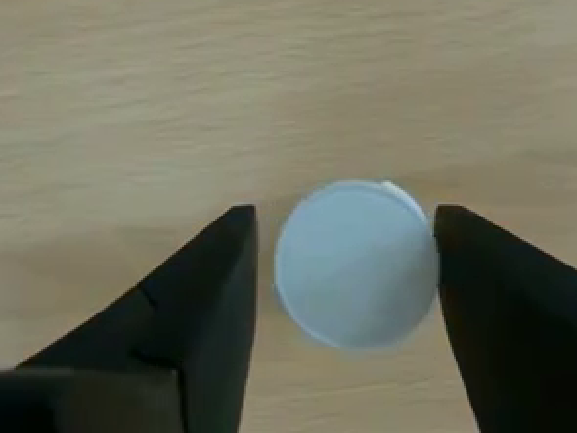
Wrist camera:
I'm wondering whether the white cap at (355, 249) is less wide than 10 mm.
A. Yes
B. No
B
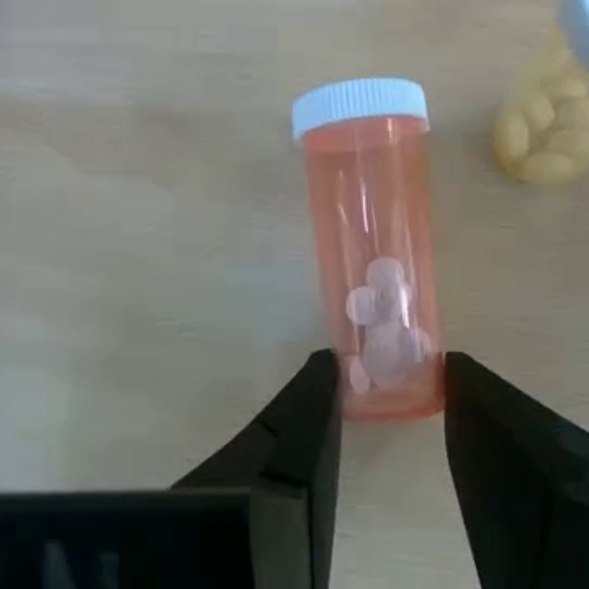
I'm wondering whether the pinkish-orange bottle at (359, 120) is less wide than 40 mm.
A. Yes
B. No
A
